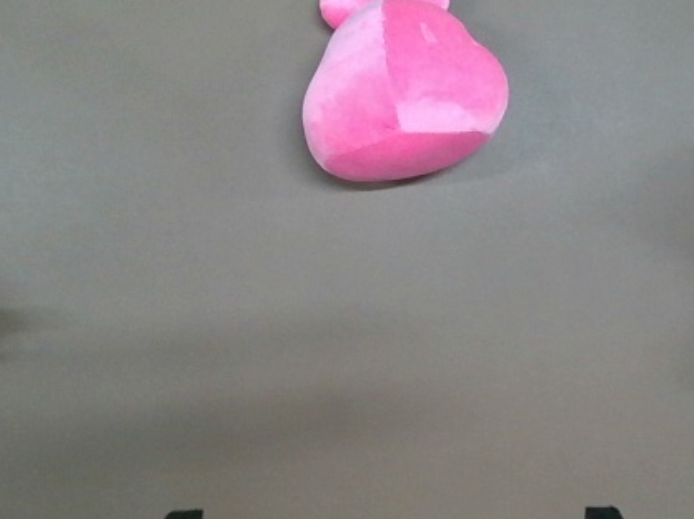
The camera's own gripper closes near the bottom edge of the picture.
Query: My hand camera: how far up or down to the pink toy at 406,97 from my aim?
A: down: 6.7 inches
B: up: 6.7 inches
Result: B: up: 6.7 inches
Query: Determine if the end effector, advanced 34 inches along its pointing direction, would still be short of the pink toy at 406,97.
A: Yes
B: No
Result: B: No
